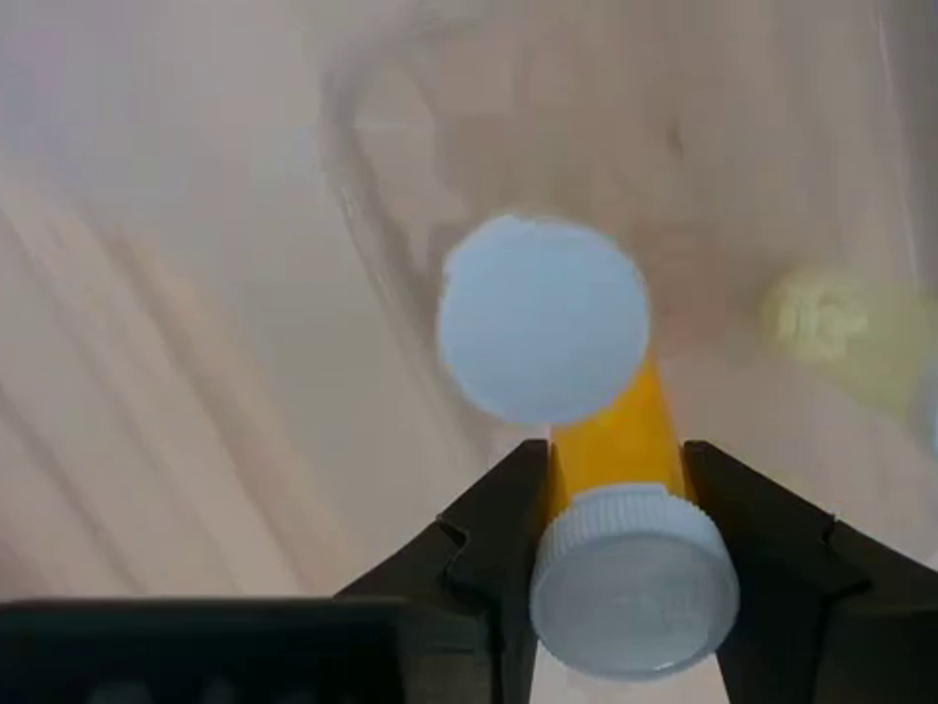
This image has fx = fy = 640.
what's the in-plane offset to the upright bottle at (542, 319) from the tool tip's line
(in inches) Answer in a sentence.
Jog 0.5 in left and 1.2 in up.
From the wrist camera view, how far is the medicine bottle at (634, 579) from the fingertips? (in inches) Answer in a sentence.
I estimate 1.3 in.
